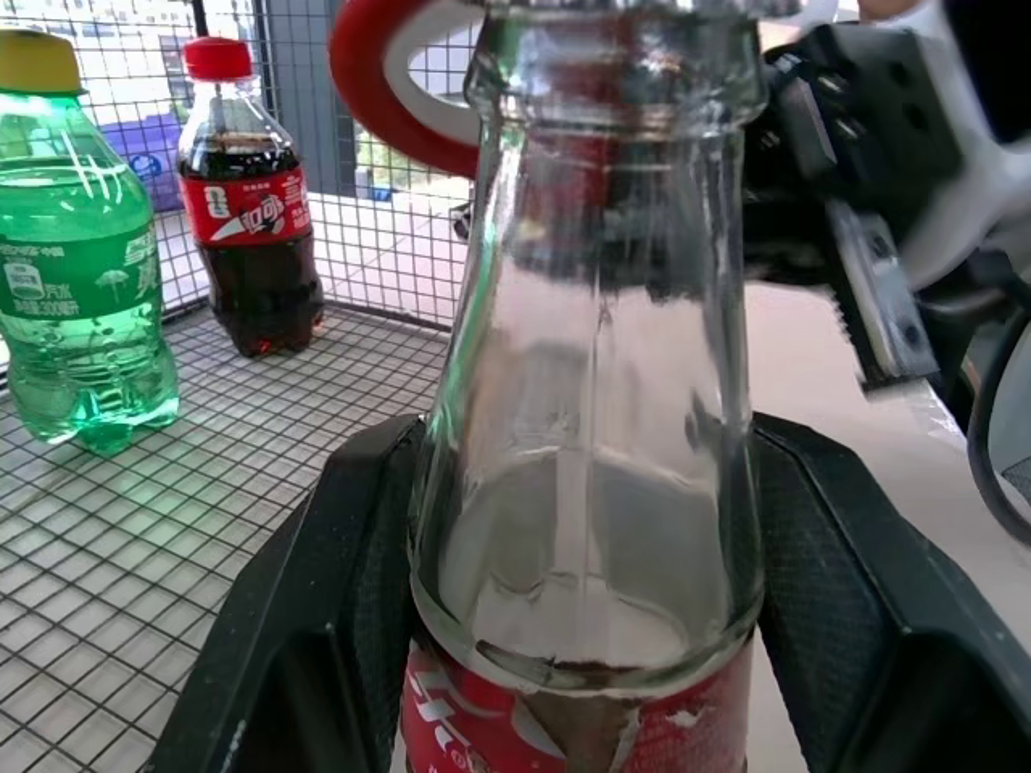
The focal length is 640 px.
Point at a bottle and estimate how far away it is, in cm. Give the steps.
Pixel: (91, 377)
Edge pixels: (41, 34), (103, 453)
Apparent size = √((103 − 41)² + (453 − 34)²) = 424 px
Real size ≈ 15.7 cm
Distance = focal length × real size / apparent size = 640 × 15.7 / 424 = 23.7 cm
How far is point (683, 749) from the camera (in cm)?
7.3
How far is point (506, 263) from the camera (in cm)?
7.0
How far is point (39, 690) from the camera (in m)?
0.18
